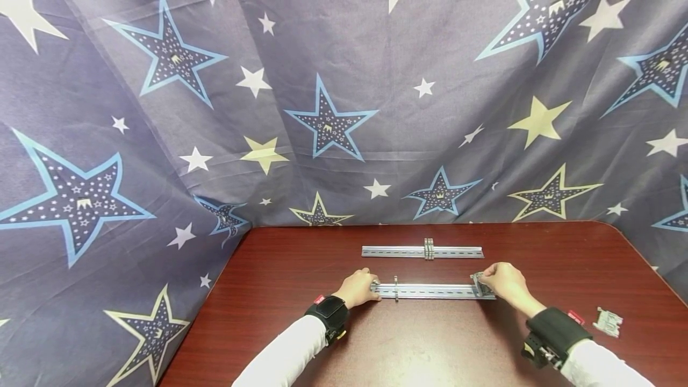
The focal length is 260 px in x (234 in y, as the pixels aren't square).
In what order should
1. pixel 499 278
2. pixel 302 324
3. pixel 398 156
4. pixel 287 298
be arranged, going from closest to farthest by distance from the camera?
pixel 302 324
pixel 499 278
pixel 398 156
pixel 287 298

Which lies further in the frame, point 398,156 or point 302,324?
point 398,156

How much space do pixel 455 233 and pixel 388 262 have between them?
204 mm

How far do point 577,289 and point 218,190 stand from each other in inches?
32.99

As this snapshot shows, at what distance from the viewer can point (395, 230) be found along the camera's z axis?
748 millimetres

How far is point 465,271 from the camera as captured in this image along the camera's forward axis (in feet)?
2.003

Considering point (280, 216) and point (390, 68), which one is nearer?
point (390, 68)

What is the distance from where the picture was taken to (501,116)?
1.662 feet

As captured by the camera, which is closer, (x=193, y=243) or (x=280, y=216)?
(x=193, y=243)

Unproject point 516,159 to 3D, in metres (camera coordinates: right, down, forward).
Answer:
(0.343, -0.081, 0.561)

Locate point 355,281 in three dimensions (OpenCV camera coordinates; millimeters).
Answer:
(-1, 194, 520)

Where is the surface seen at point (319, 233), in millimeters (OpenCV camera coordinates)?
(-110, 130, 779)

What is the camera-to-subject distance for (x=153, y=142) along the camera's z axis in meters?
0.538

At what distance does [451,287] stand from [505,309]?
107mm

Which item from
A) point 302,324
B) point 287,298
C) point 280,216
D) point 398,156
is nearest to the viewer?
point 302,324

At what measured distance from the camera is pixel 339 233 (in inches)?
30.30

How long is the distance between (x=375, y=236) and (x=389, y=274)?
0.140m

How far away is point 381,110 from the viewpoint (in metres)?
0.479

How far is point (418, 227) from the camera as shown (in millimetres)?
746

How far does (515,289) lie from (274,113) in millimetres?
577

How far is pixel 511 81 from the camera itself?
0.423 m

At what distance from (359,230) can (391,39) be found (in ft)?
1.738

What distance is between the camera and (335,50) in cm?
42.1
